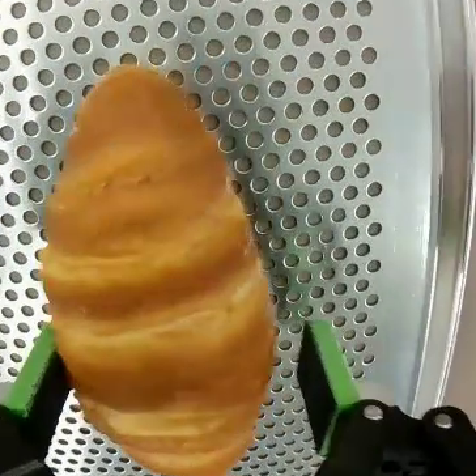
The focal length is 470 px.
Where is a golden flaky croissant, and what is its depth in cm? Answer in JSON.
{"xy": [156, 287], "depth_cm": 10.8}
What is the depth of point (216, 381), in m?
0.112
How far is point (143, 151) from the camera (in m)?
0.107
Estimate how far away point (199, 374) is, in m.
0.110
